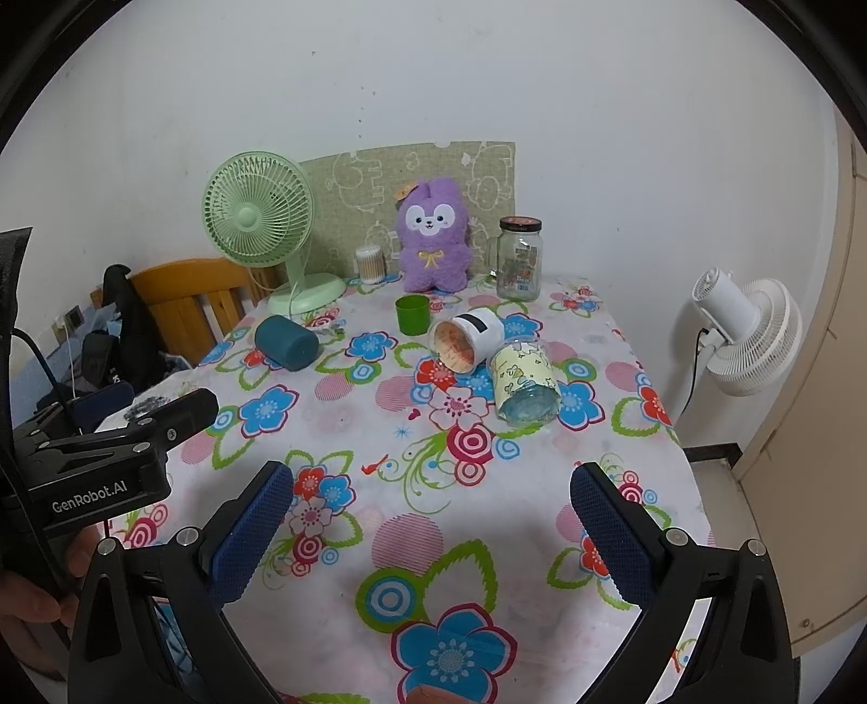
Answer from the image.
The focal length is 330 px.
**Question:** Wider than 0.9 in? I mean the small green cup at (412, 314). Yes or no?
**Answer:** yes

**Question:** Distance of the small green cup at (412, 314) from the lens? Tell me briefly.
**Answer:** About 19.0 in.

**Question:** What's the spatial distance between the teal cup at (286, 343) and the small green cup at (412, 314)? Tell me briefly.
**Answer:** Best guess: 7.3 in.

